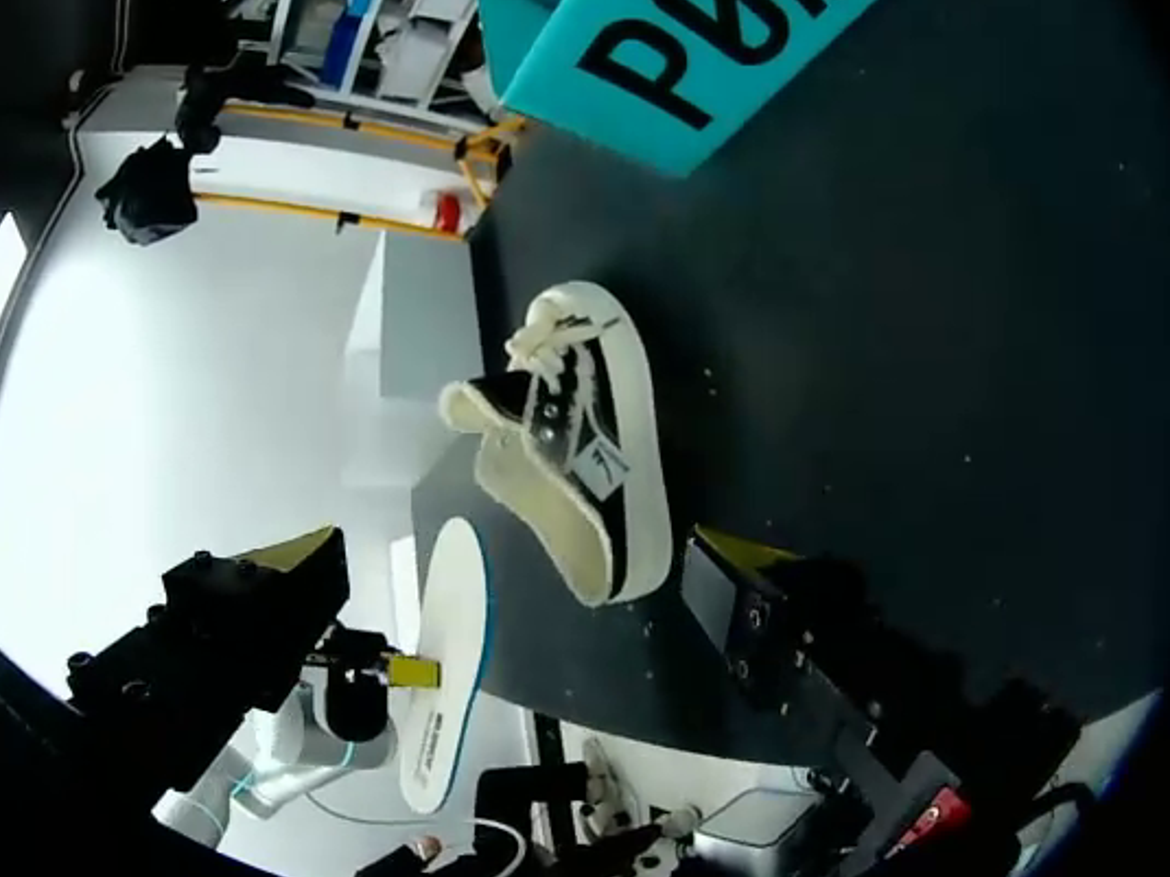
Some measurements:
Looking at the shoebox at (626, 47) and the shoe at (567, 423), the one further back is the shoe.
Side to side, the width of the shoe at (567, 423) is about 13.4 centimeters.
